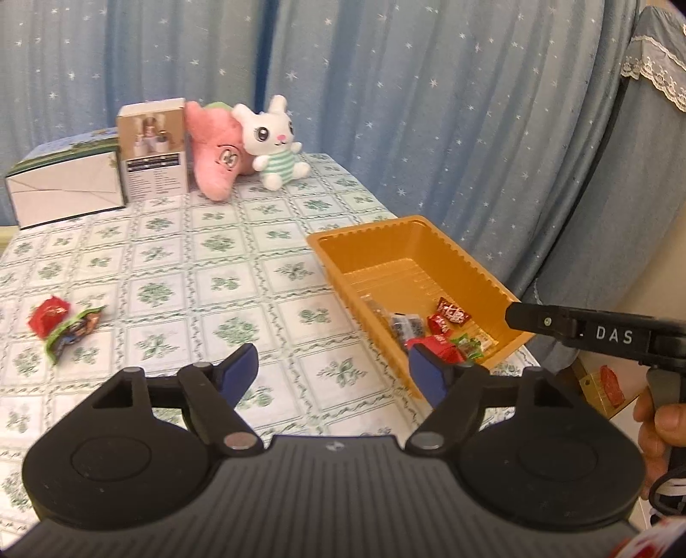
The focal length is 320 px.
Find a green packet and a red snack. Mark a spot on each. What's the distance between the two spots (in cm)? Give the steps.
Green packet: at (70, 332), depth ~ 28.4 cm
Red snack: at (449, 310), depth ~ 42.4 cm
Offset across the image ~ 47.8 cm
Depth offset = 42.4 - 28.4 = 14.0 cm
Distance = sqrt(offset across the image**2 + depth offset**2) = sqrt(47.8**2 + 14.0**2) = 49.8 cm
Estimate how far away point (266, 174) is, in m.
0.61
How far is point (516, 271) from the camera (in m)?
1.28
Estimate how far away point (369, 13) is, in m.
0.65
